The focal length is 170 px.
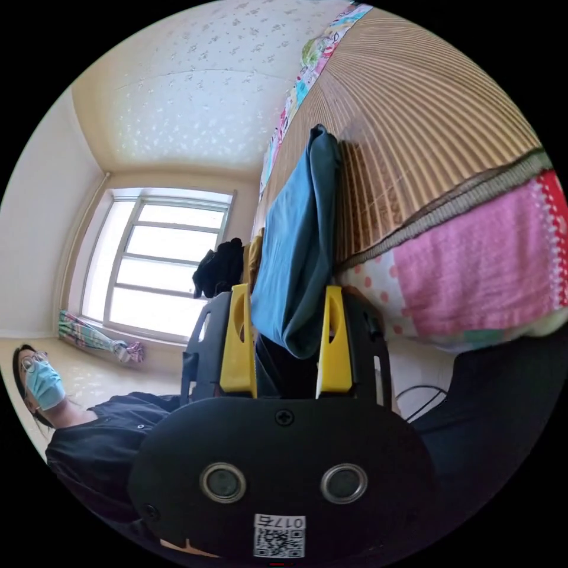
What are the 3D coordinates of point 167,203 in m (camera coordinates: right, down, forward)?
(-1.601, -1.217, 1.816)

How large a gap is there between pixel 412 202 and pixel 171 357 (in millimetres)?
2055

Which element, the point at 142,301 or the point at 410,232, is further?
the point at 142,301

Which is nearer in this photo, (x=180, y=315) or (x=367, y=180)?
(x=367, y=180)

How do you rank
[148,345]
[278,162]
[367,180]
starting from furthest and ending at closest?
1. [148,345]
2. [278,162]
3. [367,180]

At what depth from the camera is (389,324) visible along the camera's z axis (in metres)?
0.120

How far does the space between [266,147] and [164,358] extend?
98.68 inches

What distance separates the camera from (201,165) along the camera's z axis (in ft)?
5.298

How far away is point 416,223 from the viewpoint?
8.5 cm

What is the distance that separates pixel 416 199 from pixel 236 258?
88.9cm

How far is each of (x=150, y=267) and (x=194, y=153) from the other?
4.856ft

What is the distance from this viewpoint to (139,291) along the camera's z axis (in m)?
1.578

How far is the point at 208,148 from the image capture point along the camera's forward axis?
4.496 feet

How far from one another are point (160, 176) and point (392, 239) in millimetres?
2746

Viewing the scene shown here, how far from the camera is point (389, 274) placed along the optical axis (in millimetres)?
114

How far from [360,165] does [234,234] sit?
6.078 ft

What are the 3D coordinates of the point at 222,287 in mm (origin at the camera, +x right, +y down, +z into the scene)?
(-314, -13, 838)

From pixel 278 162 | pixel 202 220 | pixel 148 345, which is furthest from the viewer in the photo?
pixel 202 220

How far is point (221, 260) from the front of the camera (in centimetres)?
85.0

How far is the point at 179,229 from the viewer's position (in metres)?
1.823

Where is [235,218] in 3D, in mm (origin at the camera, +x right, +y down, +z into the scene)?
(-550, -849, 1825)

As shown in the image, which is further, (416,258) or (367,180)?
(367,180)

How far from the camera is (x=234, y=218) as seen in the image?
5.973ft
